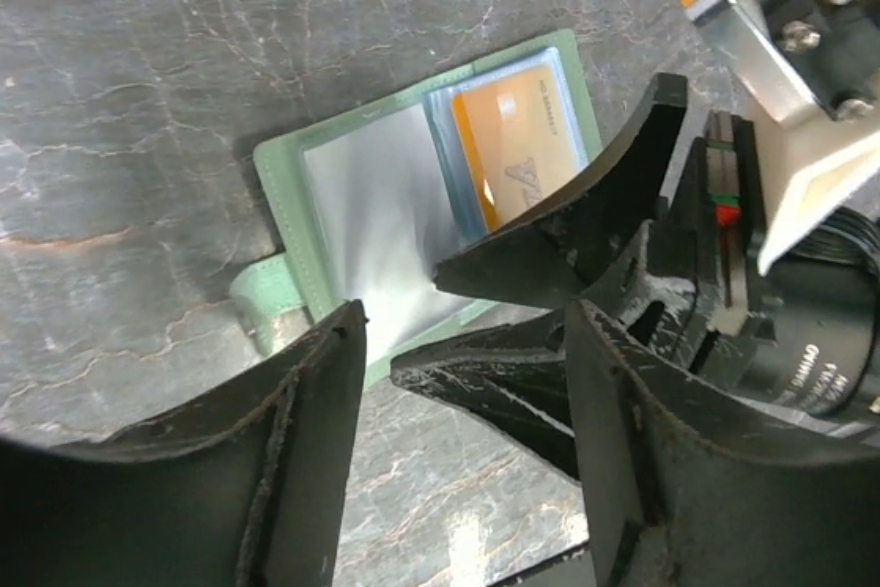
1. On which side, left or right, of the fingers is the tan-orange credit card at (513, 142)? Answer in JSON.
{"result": "right"}
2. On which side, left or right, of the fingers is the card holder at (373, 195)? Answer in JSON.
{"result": "left"}
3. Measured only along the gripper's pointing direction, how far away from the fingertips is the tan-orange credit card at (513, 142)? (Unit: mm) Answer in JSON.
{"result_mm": 122}
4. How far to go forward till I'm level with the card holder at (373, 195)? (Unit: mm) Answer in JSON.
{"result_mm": 88}
